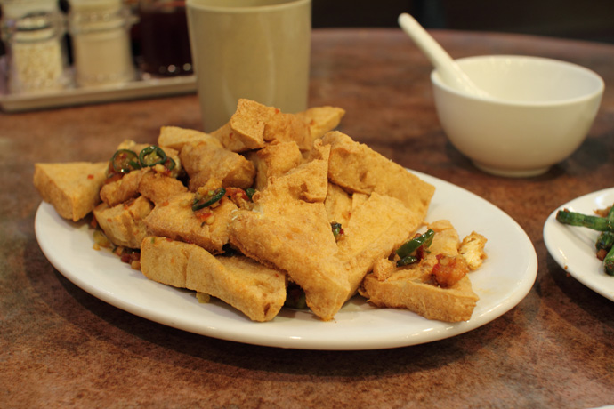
[request] What depth would a depth sensor at the camera report for the green chili pepper slice located at column 416, row 244? I need it in centimetres. Just the number.
[reply] 46.1
[request] Work out how far the white ceramic bowl is from the camera's viewpoint. I need it in centimetres. Just the number.
[reply] 60.6
[request] Tell me the distance between the white ceramic spoon located at column 439, row 57 and the green chili pepper slice located at column 416, row 244. I need it in centimetres. Just the number.
[reply] 25.7
